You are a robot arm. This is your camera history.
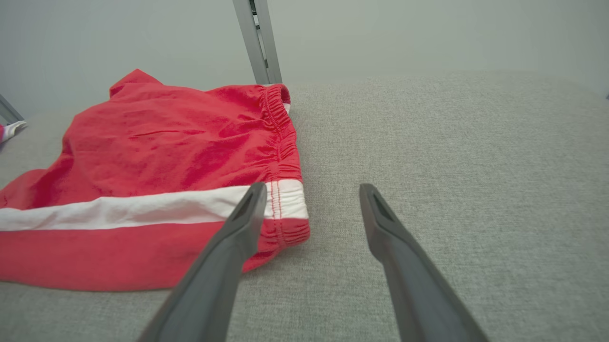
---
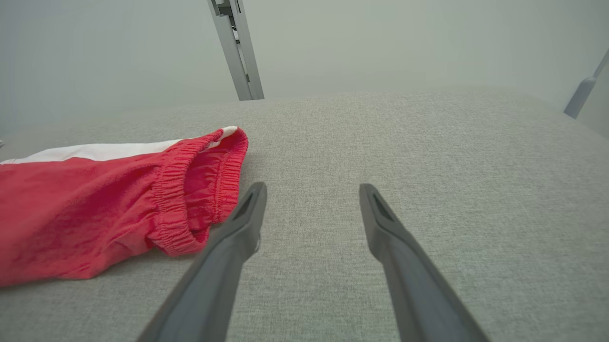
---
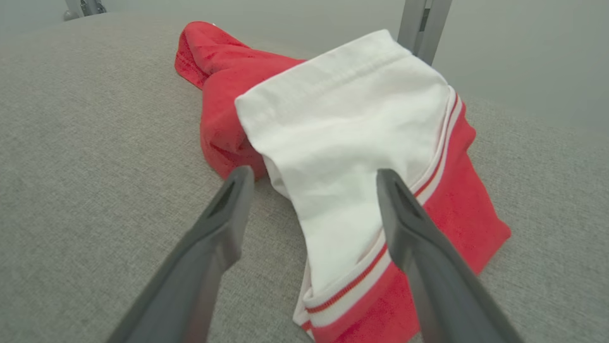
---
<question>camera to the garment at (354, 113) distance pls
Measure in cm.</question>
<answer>15.7 centimeters</answer>
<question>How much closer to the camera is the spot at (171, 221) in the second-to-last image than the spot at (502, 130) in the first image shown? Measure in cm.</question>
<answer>6.0 centimeters</answer>
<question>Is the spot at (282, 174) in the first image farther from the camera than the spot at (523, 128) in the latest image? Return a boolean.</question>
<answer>false</answer>
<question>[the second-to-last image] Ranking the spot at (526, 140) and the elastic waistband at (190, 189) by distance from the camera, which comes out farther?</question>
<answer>the spot at (526, 140)</answer>
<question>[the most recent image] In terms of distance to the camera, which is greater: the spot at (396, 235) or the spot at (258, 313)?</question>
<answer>the spot at (258, 313)</answer>
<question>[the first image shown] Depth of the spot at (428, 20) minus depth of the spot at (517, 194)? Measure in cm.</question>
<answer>37.1 centimeters</answer>
